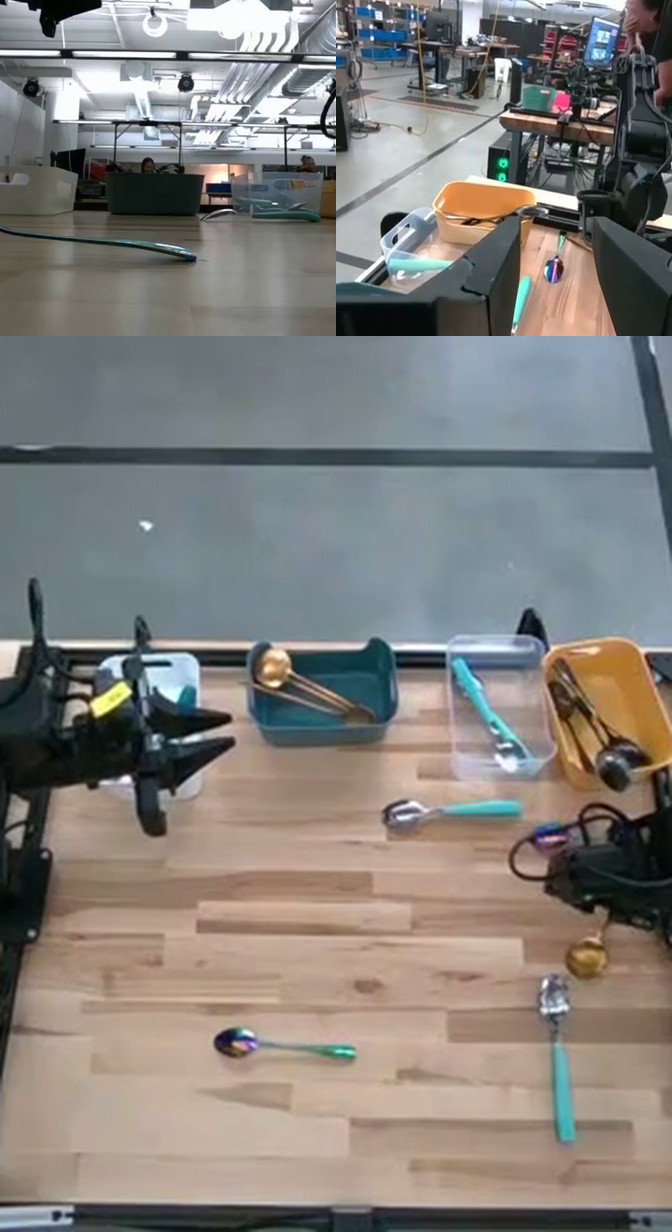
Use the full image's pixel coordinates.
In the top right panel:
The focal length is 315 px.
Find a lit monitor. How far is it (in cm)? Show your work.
Pixel: (600, 41)
Opposite edges: (588, 40), (614, 46)
Apparent size = sqrt((614 - 588)^2 + (46 - 40)^2) = 27 px
True size ≈ 23.5 cm
Depth = focal length * true size / apparent size = 315 * 23.5 / 27 = 274.2 cm
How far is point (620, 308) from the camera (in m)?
0.082
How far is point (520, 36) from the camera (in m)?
5.276
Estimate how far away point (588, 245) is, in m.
0.685
